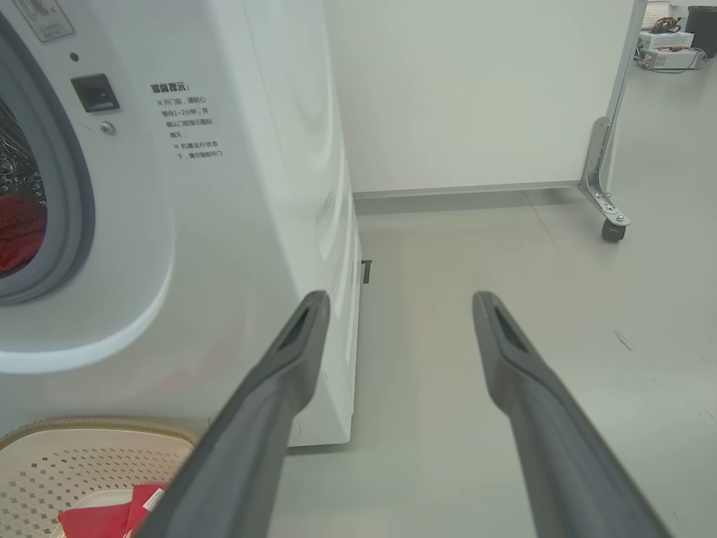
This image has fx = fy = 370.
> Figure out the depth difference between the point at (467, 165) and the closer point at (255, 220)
Around 24.3 in, I think.
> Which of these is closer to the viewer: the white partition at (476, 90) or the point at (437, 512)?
That would be the point at (437, 512).
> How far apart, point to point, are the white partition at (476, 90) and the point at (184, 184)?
28.5 in
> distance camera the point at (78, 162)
Looks like 10.3 in.
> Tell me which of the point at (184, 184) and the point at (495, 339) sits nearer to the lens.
The point at (495, 339) is the nearer one.
